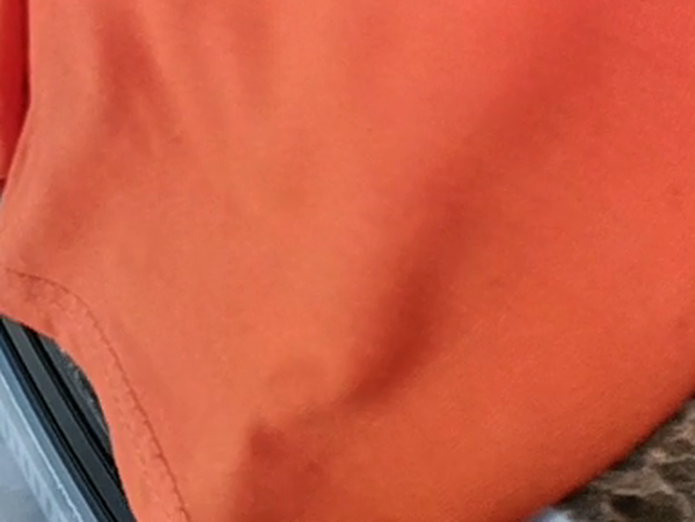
Of the surface at [30, 291] and the surface at [359, 215], nearest the camera position is the surface at [359, 215].
From the camera's viewpoint, the farther of the surface at [248, 210] and the surface at [62, 166] is the surface at [62, 166].
Looking at the surface at [526, 128] and the surface at [211, 173], the camera sits closer to the surface at [526, 128].
The surface at [526, 128] lies at a distance from the surface at [248, 210] of about 0.039 meters.
In the real scene, the surface at [359, 215] and the surface at [211, 173] are separated by 0.027 meters, point to point.
The estimated depth of the surface at [648, 333] from the camera is 0.049 meters.
